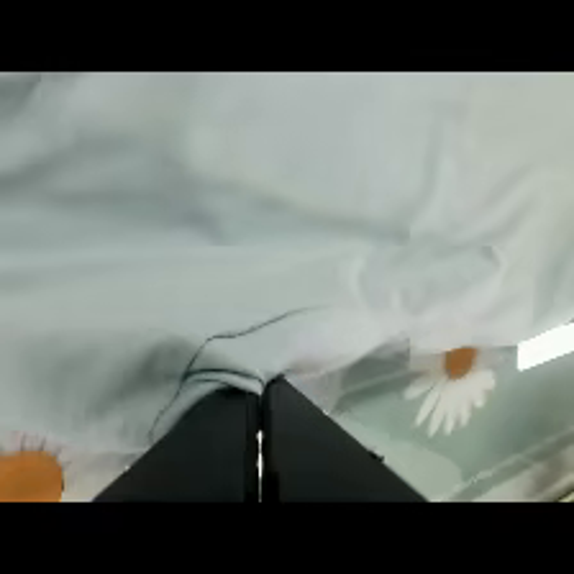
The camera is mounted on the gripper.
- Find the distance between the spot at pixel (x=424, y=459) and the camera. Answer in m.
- 0.45 meters
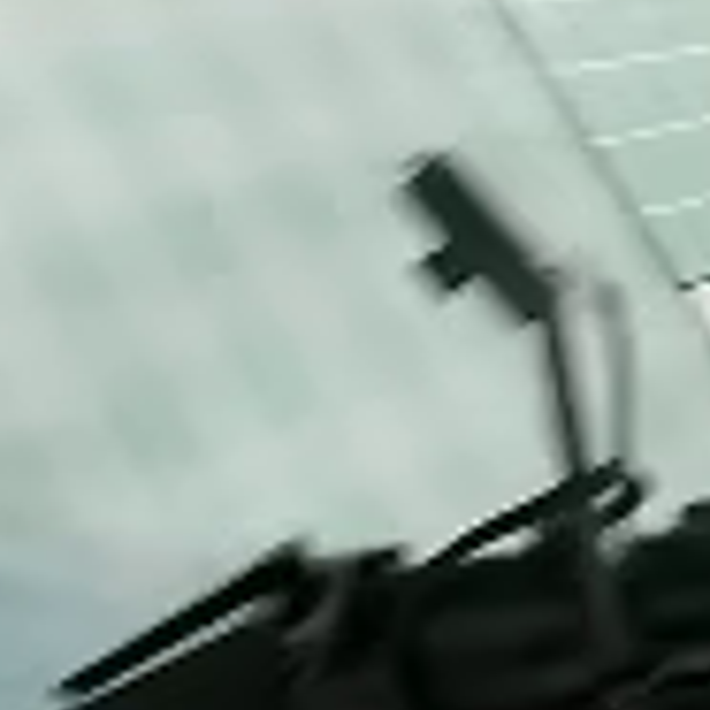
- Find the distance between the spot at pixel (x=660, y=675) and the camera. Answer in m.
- 0.47 meters
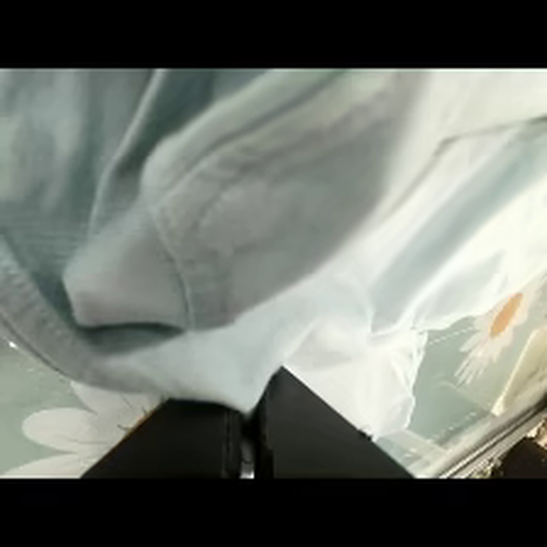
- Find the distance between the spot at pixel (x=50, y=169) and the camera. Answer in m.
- 0.13 meters
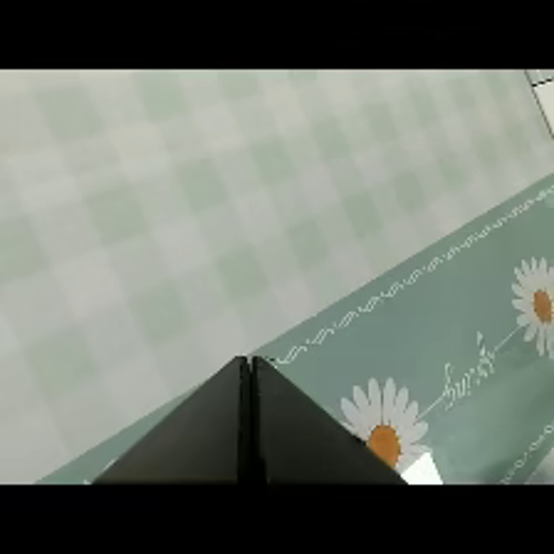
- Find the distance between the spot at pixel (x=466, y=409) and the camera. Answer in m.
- 0.57 meters
